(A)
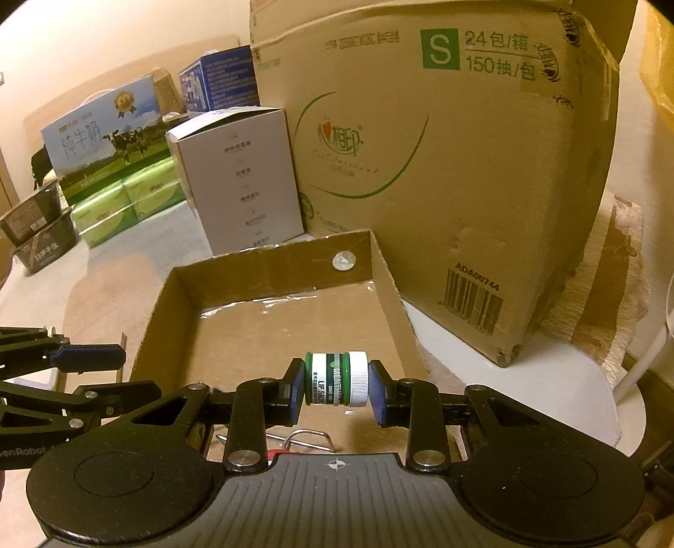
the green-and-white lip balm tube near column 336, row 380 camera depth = 120 mm
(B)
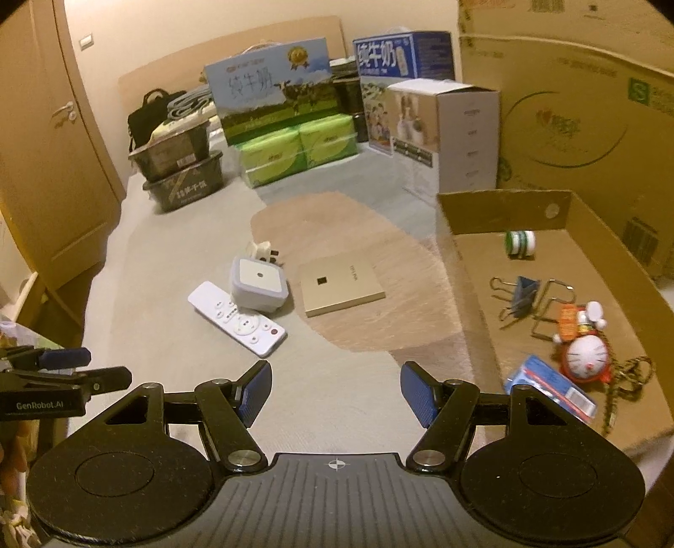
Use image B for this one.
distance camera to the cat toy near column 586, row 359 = 194 mm
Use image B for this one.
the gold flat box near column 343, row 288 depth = 350 mm
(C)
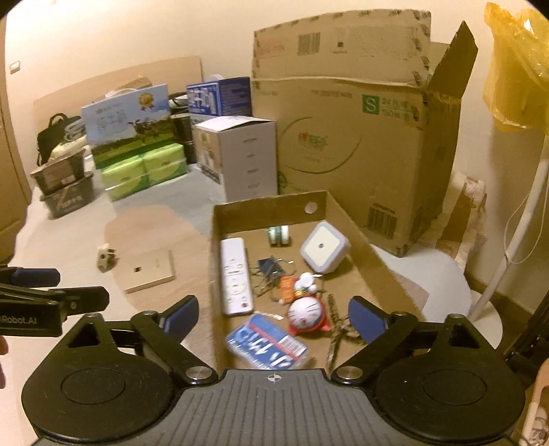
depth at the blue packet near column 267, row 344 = 254 mm
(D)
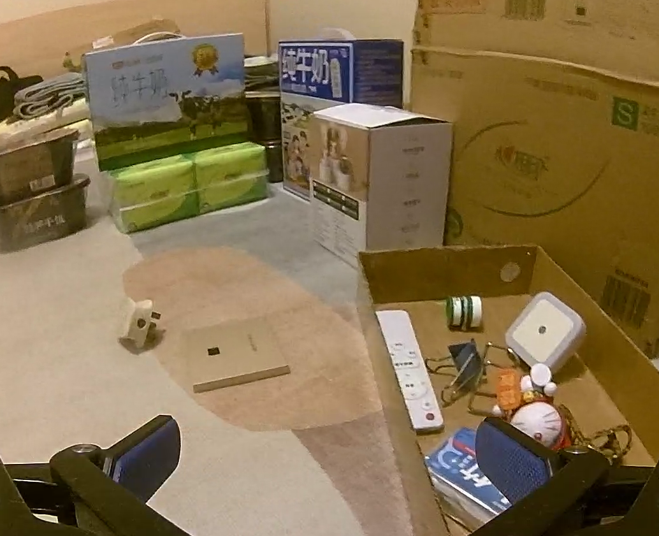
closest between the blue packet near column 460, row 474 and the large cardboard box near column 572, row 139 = The blue packet
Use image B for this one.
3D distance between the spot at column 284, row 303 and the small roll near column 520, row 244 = 288 mm
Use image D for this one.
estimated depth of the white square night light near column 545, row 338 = 396 mm
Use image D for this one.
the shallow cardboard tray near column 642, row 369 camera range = 324 mm
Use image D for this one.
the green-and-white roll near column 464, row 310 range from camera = 461 mm
